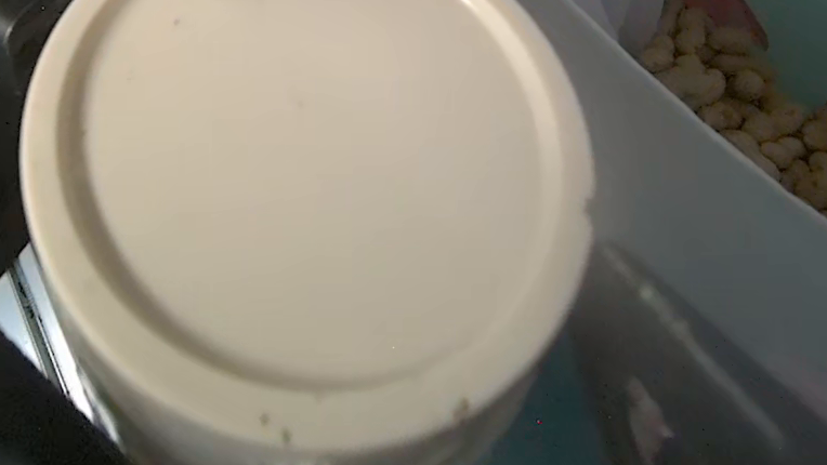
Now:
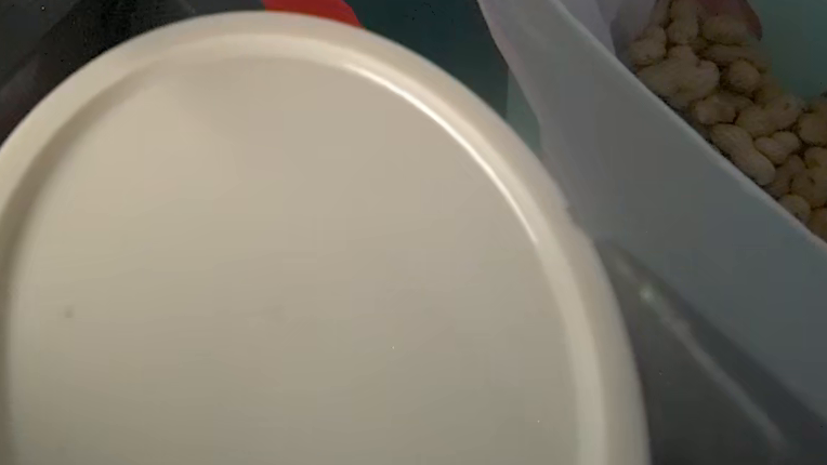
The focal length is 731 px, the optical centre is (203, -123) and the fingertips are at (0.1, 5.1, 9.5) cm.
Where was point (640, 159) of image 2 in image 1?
[652, 150]
